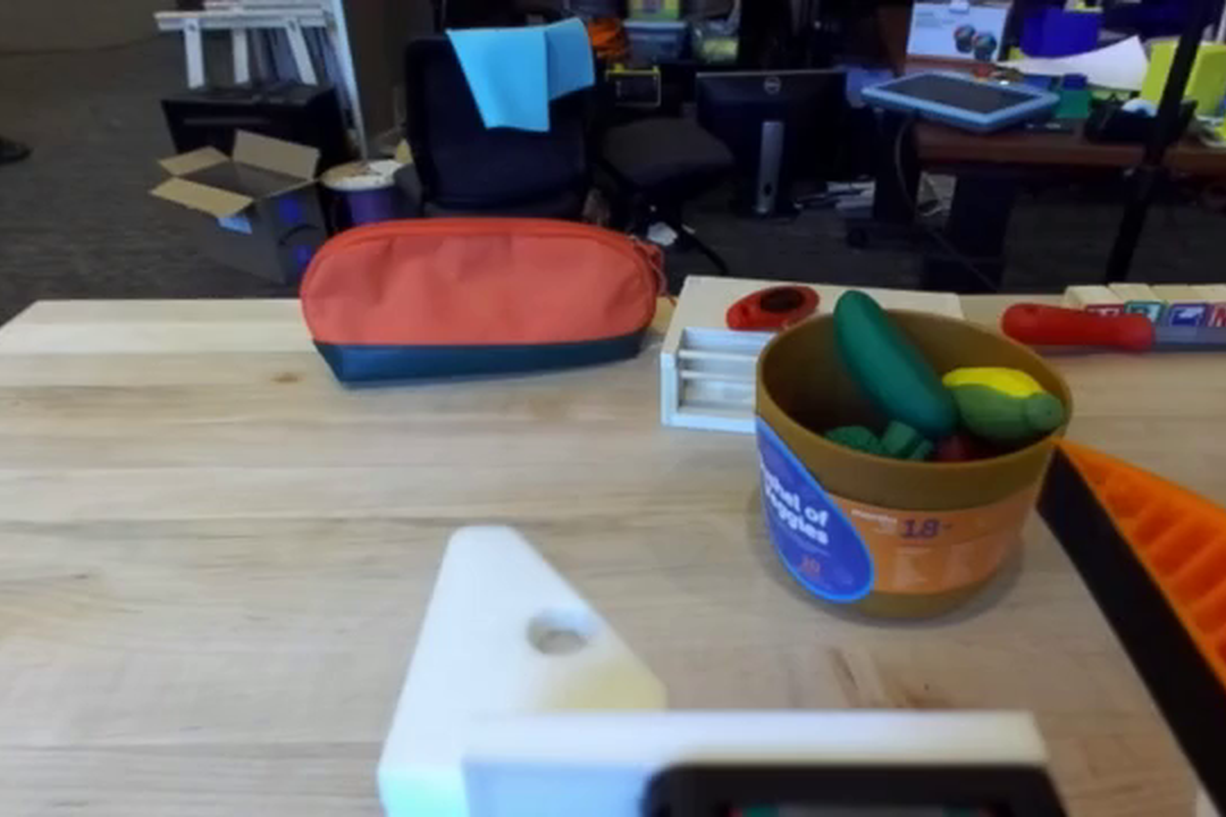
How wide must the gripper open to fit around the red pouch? around 10.4 centimeters
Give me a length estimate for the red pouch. around 23.9 centimeters
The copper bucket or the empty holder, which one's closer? the copper bucket
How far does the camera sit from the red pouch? around 54.7 centimeters
